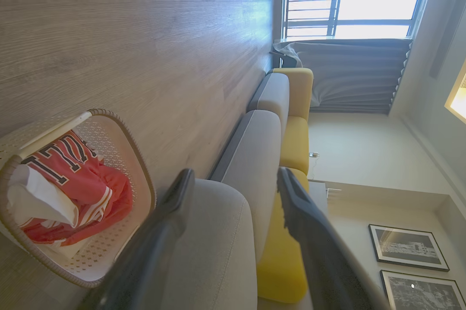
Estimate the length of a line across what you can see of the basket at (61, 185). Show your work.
Actual size ≈ 22.4 cm
Endpoints: (17, 244), (115, 114)
Apparent size = sqrt((115 - 17)^2 + (244 - 114)^2) = 163 px
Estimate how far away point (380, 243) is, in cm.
197.8
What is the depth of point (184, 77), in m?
0.863
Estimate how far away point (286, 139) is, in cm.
243.7
